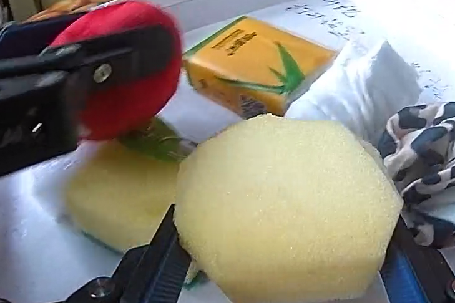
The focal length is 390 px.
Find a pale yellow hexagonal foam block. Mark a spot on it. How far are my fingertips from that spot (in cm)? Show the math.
Where the fingertips would meet: at (285, 219), depth ≈ 12.9 cm
Pale yellow hexagonal foam block: at (288, 209), depth ≈ 10.3 cm
Forward = object depth - fingertip depth = 10.3 - 12.9 = -2.6 cm
Right of the fingertips ≈ 0.0 cm
Down from the fingertips ≈ -1.1 cm
Straight-line distance = √(forward² + right² + down²) = √((-2.6)² + 0.0² + (-1.1)²) = 2.8 cm
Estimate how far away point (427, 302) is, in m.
0.07
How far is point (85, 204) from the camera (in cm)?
13.0
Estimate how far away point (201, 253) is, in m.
0.10
